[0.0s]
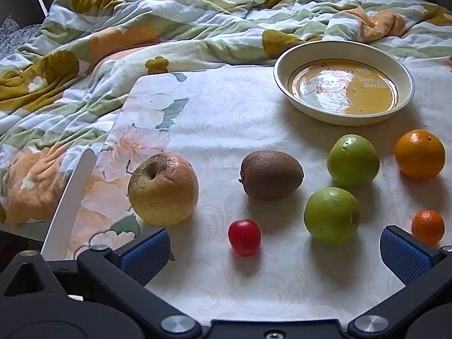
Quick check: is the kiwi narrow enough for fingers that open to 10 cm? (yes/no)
Yes
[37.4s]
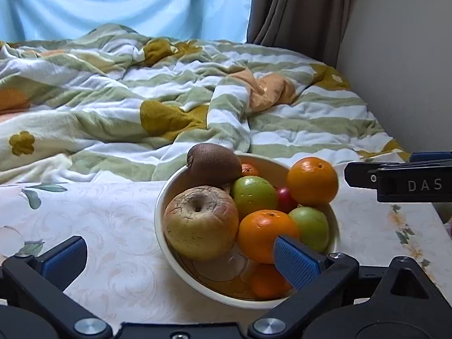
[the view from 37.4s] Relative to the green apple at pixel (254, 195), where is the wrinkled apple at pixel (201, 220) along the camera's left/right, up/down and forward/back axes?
6 cm left, 2 cm down and 4 cm back
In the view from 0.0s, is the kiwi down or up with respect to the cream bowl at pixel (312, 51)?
Down
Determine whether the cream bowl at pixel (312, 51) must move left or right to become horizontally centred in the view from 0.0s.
Left
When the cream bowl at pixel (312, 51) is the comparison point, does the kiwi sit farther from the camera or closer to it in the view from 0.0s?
Closer
